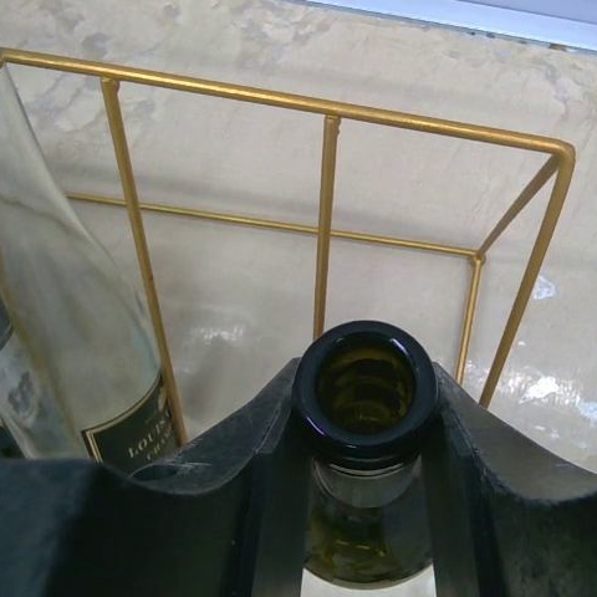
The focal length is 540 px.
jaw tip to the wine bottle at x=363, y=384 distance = 0.020 meters
